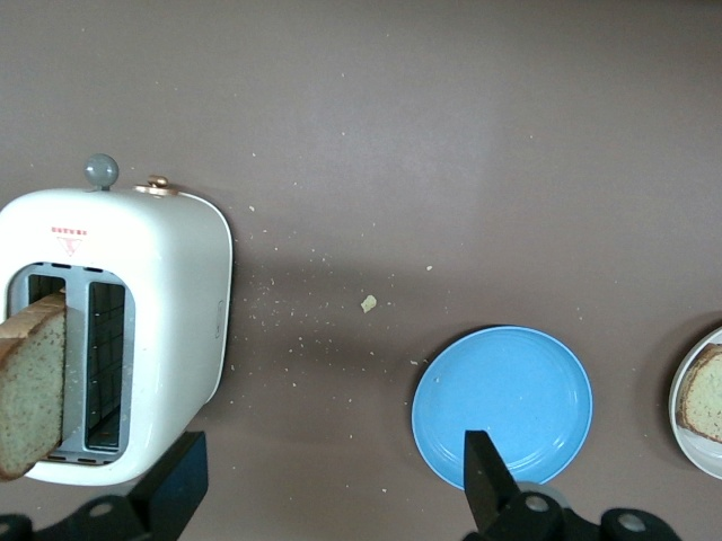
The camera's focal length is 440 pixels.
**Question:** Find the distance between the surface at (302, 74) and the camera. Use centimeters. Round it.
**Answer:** 43 centimeters.

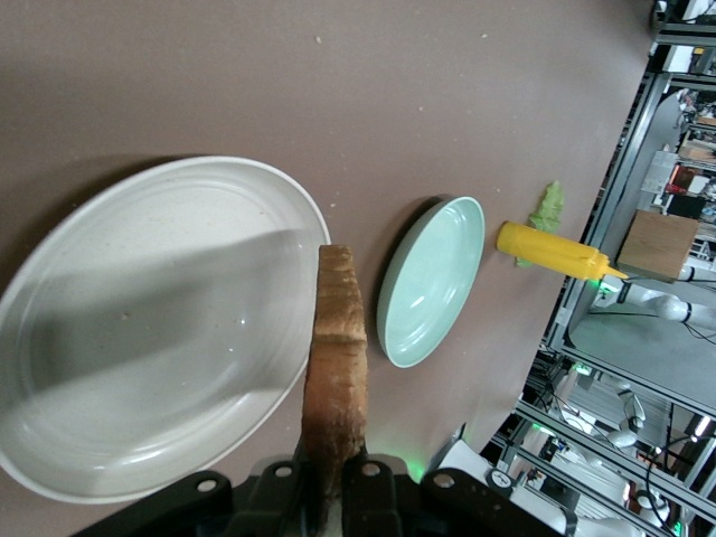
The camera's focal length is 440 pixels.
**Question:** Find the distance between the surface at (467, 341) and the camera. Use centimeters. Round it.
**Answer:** 75 centimeters.

